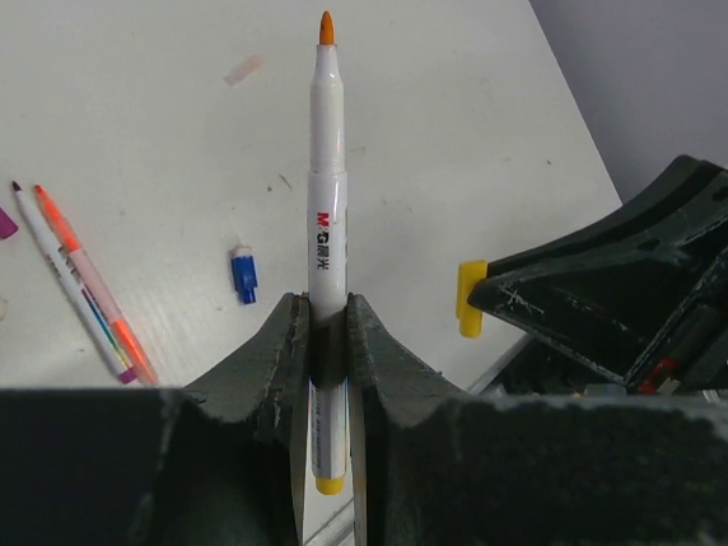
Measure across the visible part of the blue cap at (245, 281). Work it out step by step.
True size: about 4.0 cm
Edges: (239, 247), (249, 303)
Size in pixels = sqrt((249 - 239)^2 + (303 - 247)^2) = 57 px
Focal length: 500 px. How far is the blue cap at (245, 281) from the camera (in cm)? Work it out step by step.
Depth = focal length * true size / size in pixels = 500 * 4.0 / 57 = 35.1 cm
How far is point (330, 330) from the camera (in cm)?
13.2
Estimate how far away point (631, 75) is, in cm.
65.3
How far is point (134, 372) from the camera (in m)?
0.299
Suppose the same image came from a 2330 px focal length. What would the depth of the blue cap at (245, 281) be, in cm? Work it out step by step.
Depth = focal length * true size / size in pixels = 2330 * 4.0 / 57 = 163.5 cm
